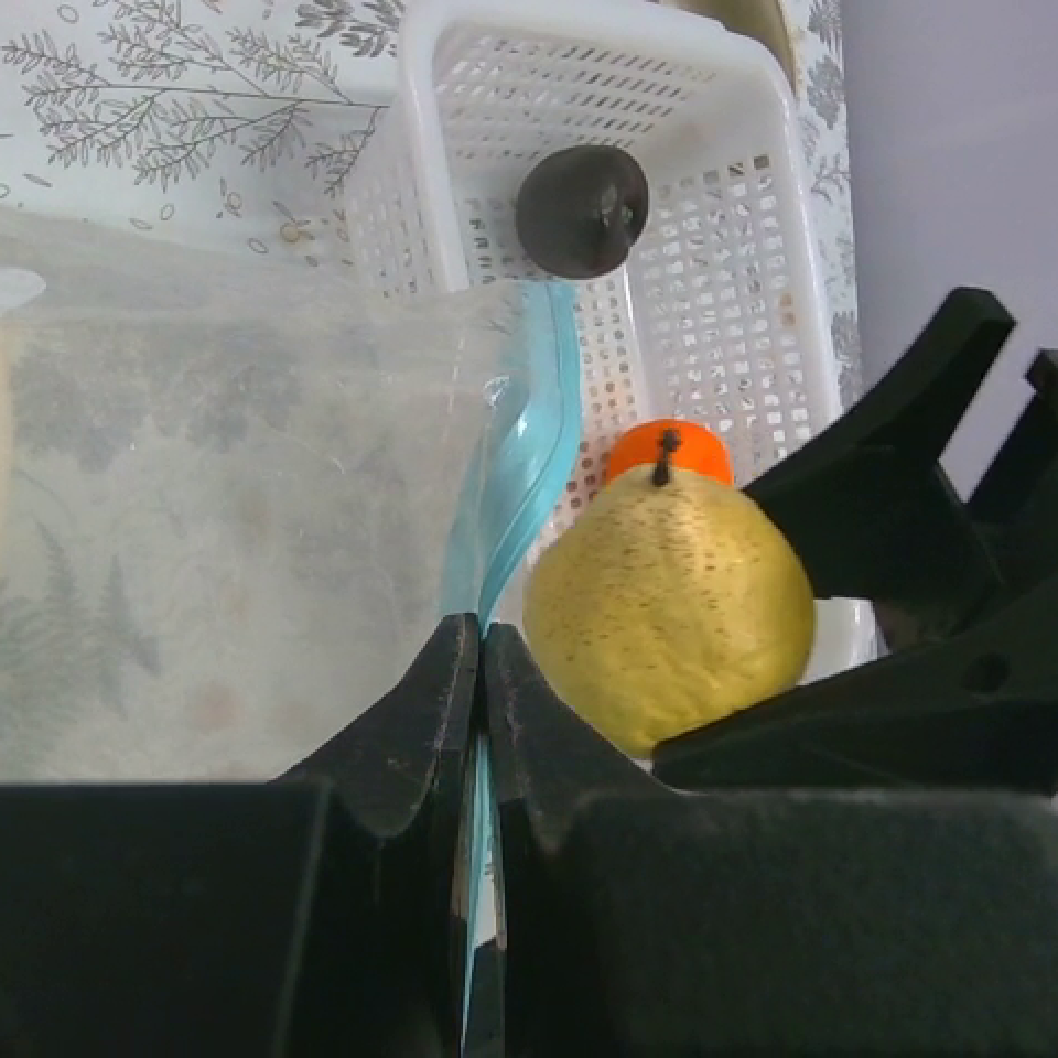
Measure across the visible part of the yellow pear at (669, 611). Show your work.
Actual size ≈ 5.9 cm
Endpoints: (577, 520), (757, 699)
Apparent size = sqrt((757 - 577)^2 + (699 - 520)^2) = 254 px
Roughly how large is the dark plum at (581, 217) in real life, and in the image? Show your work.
Actual size ≈ 6.1 cm
Endpoints: (581, 146), (581, 278)
Apparent size = 278 - 146 = 132 px
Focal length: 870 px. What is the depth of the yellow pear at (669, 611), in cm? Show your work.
Depth = focal length * actual size / apparent size = 870 * 5.9 / 254 = 20.2 cm
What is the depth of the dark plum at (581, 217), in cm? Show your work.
Depth = focal length * actual size / apparent size = 870 * 6.1 / 132 = 40.2 cm
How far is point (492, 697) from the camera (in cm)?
10.6
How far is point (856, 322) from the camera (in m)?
0.729
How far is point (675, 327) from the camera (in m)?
0.503
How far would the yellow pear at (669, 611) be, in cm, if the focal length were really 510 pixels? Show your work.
Depth = focal length * actual size / apparent size = 510 * 5.9 / 254 = 11.8 cm
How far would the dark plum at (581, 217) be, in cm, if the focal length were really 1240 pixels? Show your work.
Depth = focal length * actual size / apparent size = 1240 * 6.1 / 132 = 57.3 cm
